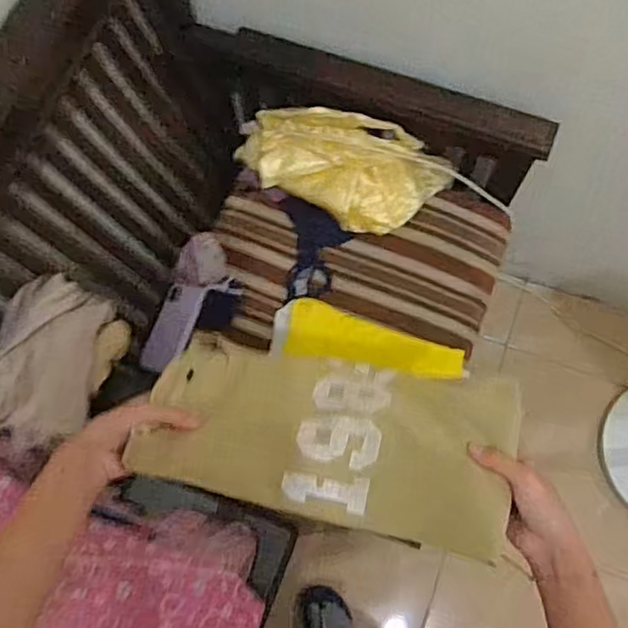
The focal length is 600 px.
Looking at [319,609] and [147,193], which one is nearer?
[147,193]

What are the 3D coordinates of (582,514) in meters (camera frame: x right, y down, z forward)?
(0.601, 0.447, 1.325)

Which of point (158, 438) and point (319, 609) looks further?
point (319, 609)

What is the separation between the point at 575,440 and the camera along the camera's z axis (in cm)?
136.8

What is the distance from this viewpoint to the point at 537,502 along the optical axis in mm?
484

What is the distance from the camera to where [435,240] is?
1076mm

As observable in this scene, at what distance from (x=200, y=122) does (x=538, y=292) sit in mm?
817

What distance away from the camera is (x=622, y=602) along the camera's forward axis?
125.4 cm

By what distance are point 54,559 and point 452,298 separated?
0.748 m

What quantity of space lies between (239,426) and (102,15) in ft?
1.803

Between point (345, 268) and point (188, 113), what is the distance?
39.1 cm

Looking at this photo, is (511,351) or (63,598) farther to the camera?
(511,351)

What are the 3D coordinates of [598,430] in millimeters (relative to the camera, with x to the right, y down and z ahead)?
(642, 262, 1341)

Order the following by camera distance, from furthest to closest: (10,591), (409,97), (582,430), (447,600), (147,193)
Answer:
(582,430)
(447,600)
(409,97)
(147,193)
(10,591)

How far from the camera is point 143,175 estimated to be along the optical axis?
0.975 meters

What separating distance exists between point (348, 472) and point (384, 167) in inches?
24.03

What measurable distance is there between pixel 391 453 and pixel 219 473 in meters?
0.155

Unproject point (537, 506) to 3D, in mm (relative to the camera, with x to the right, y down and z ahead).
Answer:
(183, 157, 484)

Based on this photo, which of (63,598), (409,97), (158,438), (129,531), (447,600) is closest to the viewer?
(158,438)

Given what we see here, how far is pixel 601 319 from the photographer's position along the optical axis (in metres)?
1.349

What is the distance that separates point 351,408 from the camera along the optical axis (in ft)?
1.860

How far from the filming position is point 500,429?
0.550m

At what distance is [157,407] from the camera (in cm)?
53.9
